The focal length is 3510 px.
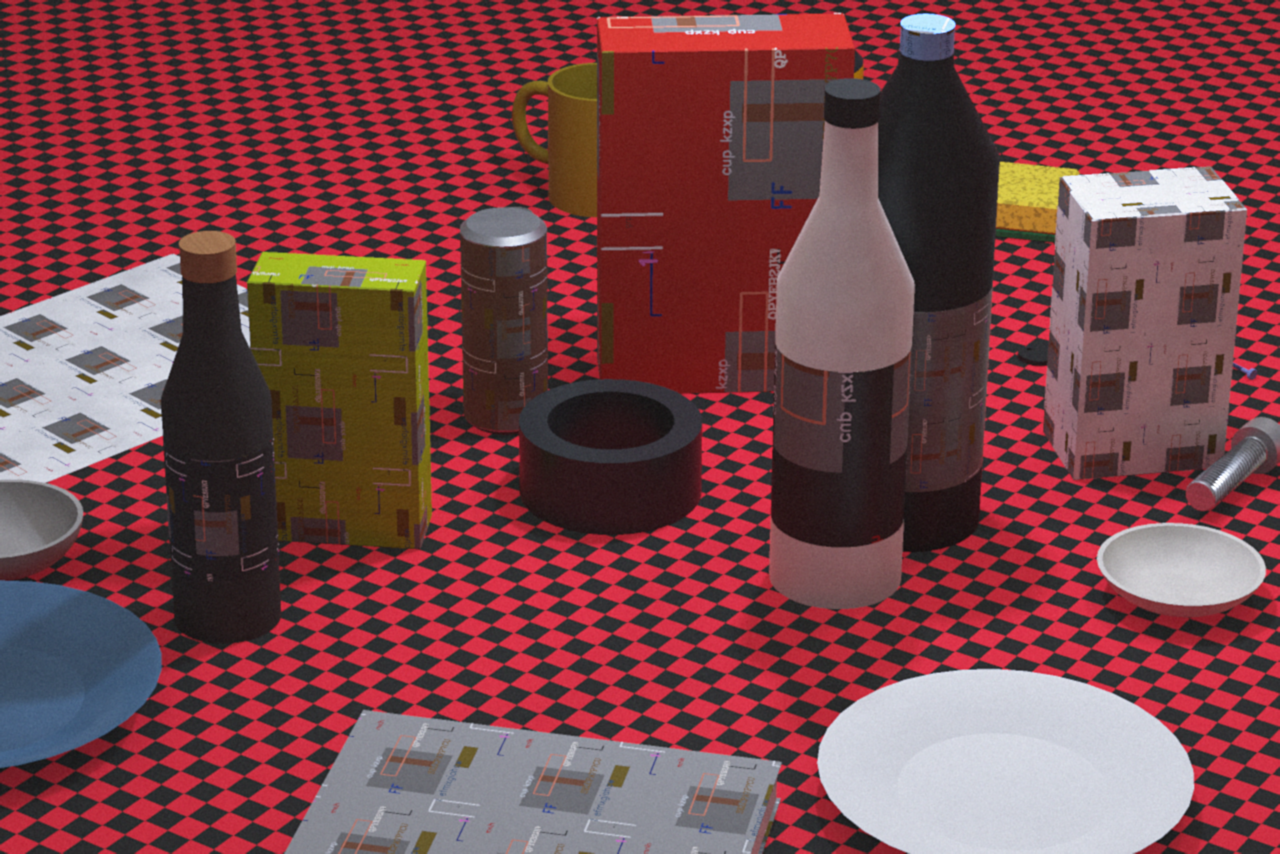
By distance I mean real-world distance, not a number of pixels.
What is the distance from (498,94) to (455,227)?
0.820 ft

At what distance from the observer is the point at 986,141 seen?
1.96 metres

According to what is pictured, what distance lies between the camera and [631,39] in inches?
84.10

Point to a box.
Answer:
(346, 395)

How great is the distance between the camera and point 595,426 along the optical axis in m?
2.13

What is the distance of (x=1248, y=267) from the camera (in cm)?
240.4

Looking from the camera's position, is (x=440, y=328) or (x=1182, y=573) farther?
(x=440, y=328)

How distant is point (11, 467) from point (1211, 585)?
723mm

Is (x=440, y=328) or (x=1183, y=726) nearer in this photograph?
(x=1183, y=726)

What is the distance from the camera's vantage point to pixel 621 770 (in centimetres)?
179.6

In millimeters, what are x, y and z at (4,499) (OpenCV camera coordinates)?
(-373, 43, 2058)

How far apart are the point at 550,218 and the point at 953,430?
0.54 m

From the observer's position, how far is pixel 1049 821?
1791mm

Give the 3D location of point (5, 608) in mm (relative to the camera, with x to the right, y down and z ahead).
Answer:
(-354, 101, 1956)

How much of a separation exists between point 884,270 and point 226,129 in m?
0.84

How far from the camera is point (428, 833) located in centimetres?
174.4

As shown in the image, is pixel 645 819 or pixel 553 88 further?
pixel 553 88

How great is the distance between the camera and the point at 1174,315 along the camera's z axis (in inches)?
82.19
